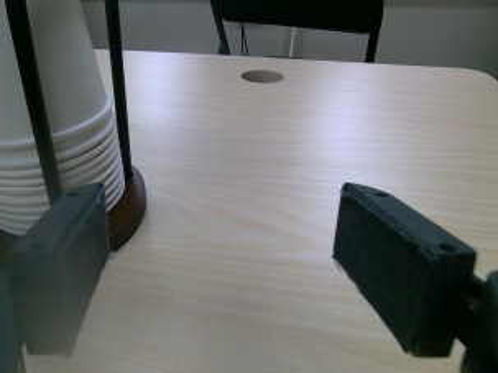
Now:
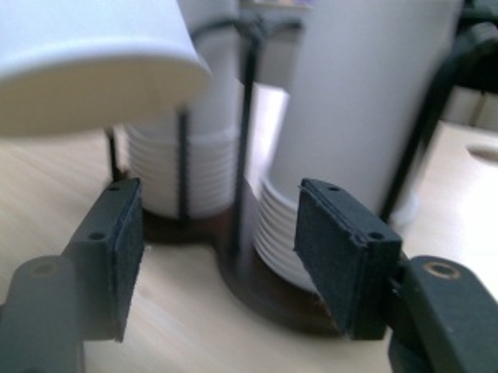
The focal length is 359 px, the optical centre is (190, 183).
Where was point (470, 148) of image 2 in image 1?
[245, 74]
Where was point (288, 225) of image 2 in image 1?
out of view
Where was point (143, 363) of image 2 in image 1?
out of view
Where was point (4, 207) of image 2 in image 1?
out of view
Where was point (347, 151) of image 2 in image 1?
out of view
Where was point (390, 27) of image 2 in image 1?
out of view
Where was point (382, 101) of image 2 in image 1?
out of view
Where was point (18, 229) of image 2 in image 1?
out of view
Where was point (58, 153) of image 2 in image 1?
out of view
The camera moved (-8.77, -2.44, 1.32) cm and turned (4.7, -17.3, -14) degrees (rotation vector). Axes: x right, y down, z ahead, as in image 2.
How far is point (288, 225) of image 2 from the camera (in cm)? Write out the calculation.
In image 1: out of view, so can't triangulate
Depth ~ 17.2 cm
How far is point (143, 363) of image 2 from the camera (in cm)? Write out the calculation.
In image 1: out of view, so can't triangulate
Depth ~ 15.4 cm
